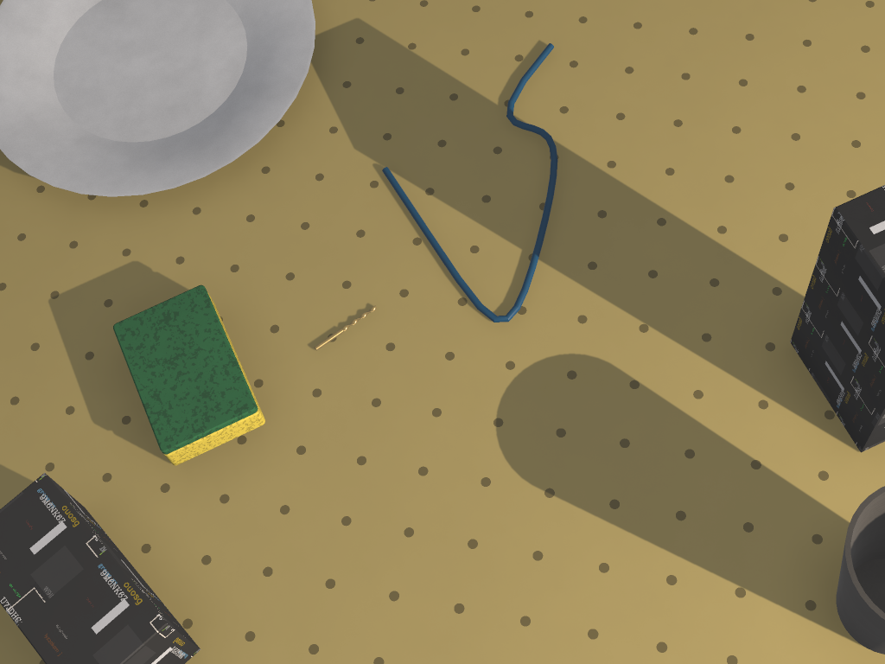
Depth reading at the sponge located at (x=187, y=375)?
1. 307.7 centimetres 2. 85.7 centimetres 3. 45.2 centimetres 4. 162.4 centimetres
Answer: 2
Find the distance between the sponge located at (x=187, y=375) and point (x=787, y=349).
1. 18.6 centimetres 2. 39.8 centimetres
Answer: 2
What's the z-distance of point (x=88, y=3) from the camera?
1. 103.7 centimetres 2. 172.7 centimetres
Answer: 1
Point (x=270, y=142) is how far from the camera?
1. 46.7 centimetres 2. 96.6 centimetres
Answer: 2
